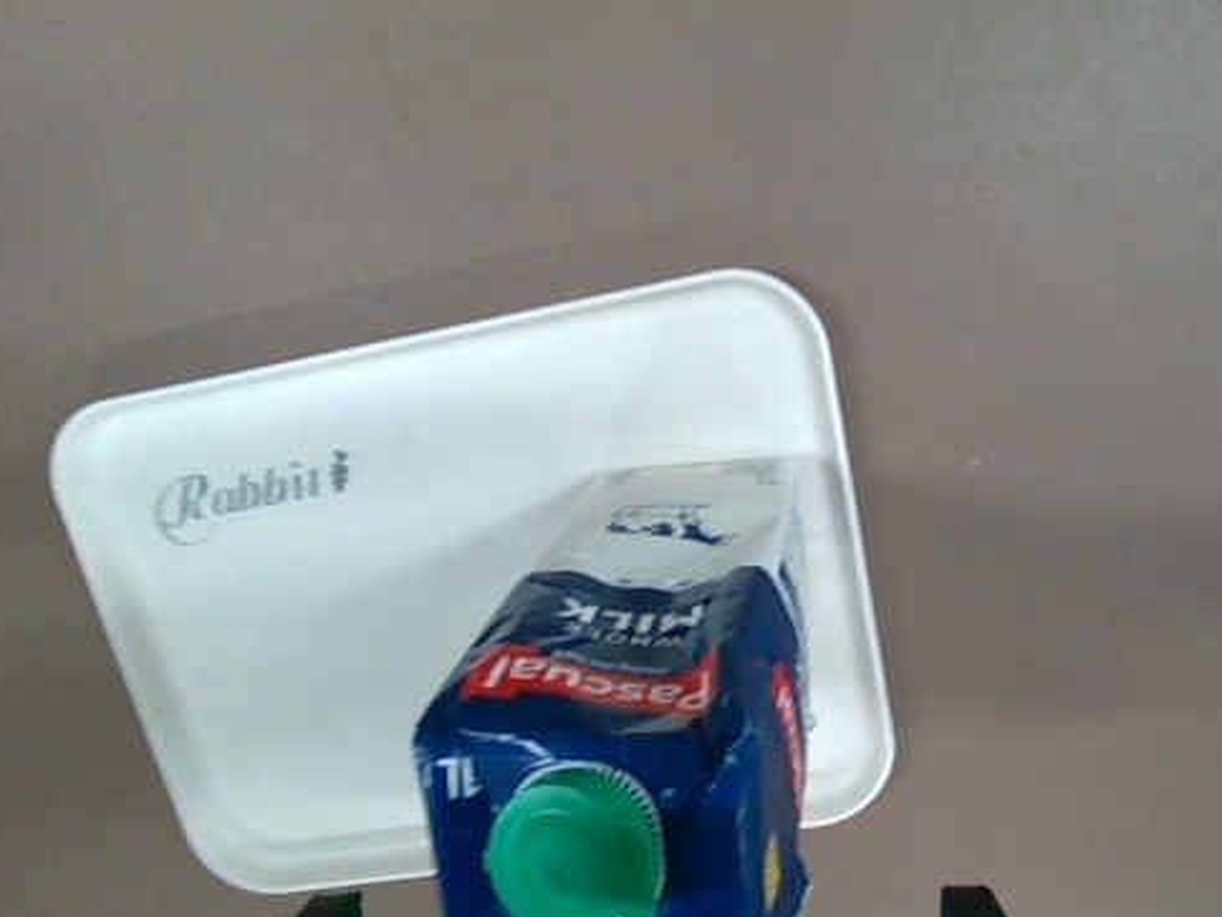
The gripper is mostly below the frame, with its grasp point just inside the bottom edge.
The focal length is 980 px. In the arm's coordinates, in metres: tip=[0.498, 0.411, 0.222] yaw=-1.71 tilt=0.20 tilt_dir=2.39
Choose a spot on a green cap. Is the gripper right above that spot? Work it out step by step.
Green cap: at (574, 847)
Going straight down, the gripper lands at: (668, 851)
Error right in the picture ≈ -0.017 m
Error up in the picture ≈ 0.001 m
Picture right, in the arm's axes = (cos(yaw), sin(yaw)) = (cos(-1.71), sin(-1.71)) = (-0.139, -0.990)
Picture up, in the arm's axes = (-sin(yaw), cos(yaw)) = (0.990, -0.139)
Move = error right × picture right + error up × picture up = -0.017 × (-0.139, -0.990) + 0.001 × (0.990, -0.139) = (0.003, 0.017) m
Goal = tip + move = (0.498, 0.411) + (0.003, 0.017) = (0.501, 0.428) m
Distance to move = √(0.003² + 0.017²) = 0.017 m
Lined up (within 0.02 m)? 0.017 < 0.02, so yes
